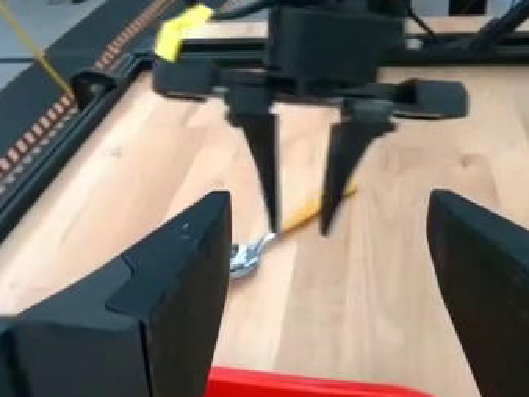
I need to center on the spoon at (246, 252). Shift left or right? Looks like left.
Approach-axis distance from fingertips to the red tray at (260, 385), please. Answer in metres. I'd say 0.171 metres.
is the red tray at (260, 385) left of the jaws yes
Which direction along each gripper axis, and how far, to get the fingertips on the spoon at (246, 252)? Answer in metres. Shift 0.046 metres to the left, 0.206 metres down and 0.300 metres forward.
